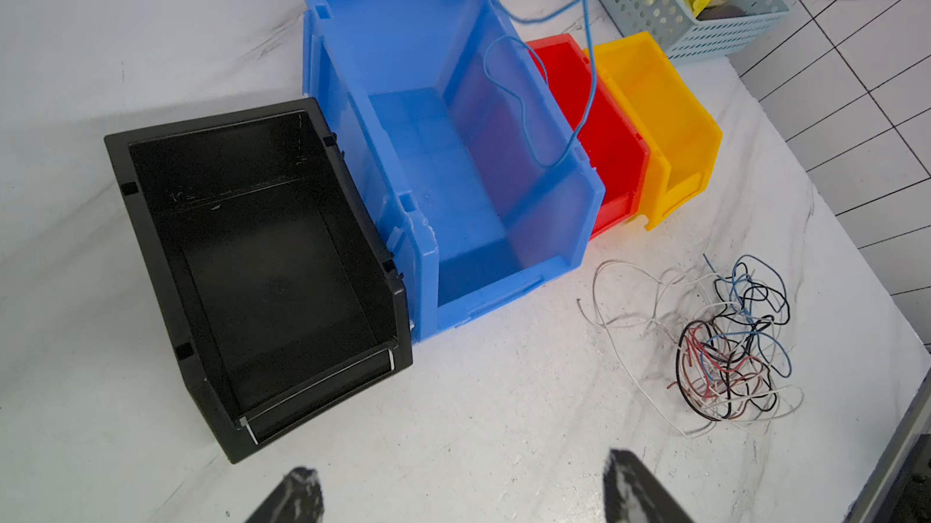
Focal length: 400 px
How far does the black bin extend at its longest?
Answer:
183 mm
